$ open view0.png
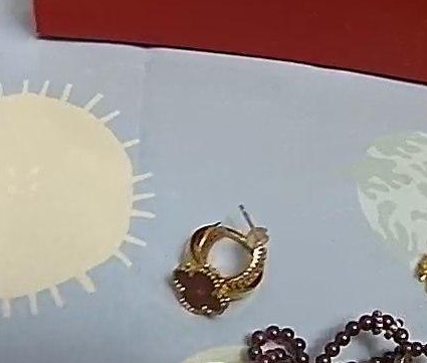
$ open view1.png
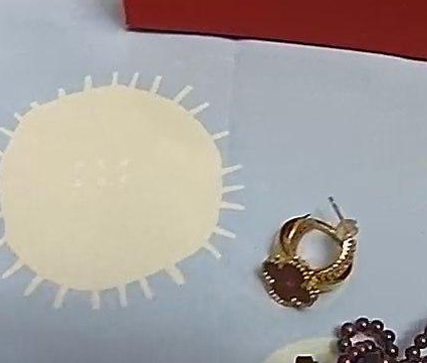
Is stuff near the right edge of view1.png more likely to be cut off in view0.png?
No

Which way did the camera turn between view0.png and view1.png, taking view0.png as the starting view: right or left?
Left

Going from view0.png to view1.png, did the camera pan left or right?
Left

